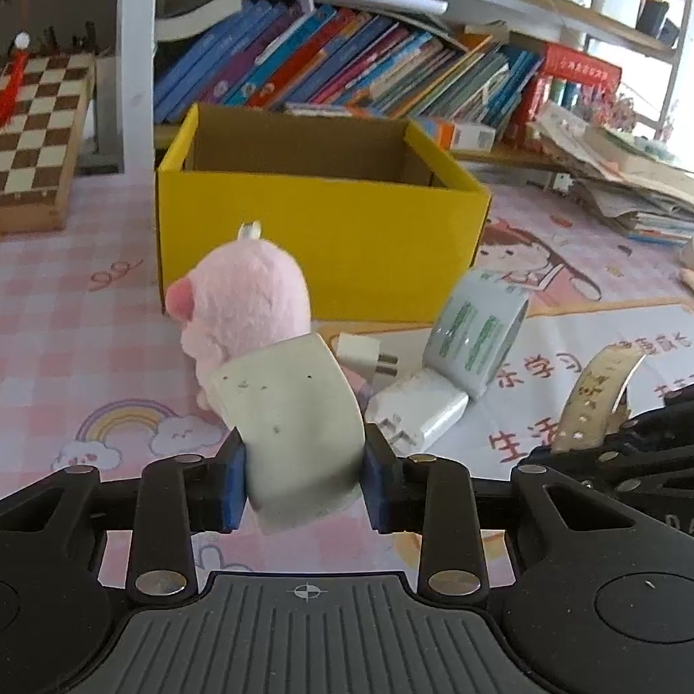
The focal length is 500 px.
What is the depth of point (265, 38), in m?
0.629
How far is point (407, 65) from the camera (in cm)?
69.4
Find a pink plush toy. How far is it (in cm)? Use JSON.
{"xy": [242, 302], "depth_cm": 25.3}
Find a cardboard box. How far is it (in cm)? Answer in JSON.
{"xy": [380, 216], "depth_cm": 34.5}
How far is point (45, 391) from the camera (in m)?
0.299
